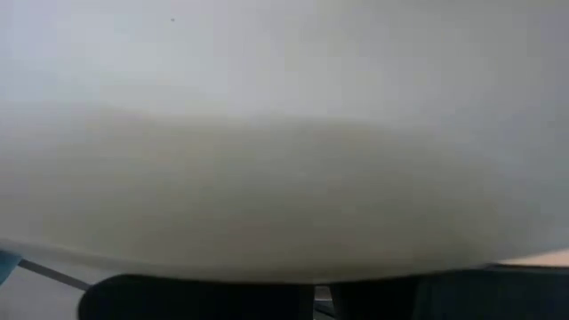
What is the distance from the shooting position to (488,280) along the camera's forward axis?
34 mm

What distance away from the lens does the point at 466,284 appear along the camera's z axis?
34mm

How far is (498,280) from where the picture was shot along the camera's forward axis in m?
0.03
